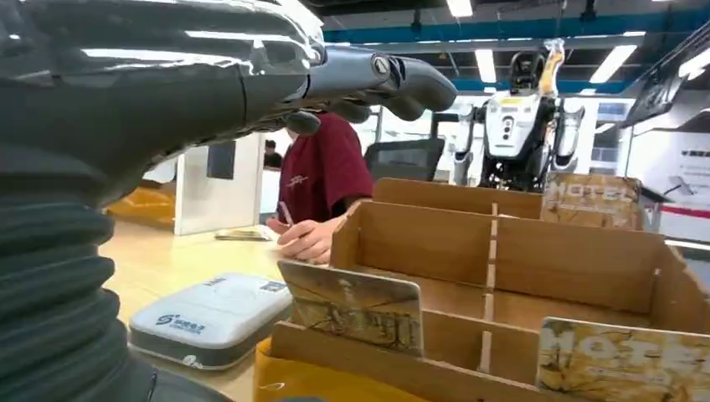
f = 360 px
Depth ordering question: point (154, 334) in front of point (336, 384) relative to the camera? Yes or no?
No.
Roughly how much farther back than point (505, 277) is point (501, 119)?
About 146.2 cm.
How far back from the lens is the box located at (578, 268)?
About 22.3 cm.
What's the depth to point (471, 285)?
About 24.2 cm.
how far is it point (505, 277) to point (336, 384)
About 13.8 cm.
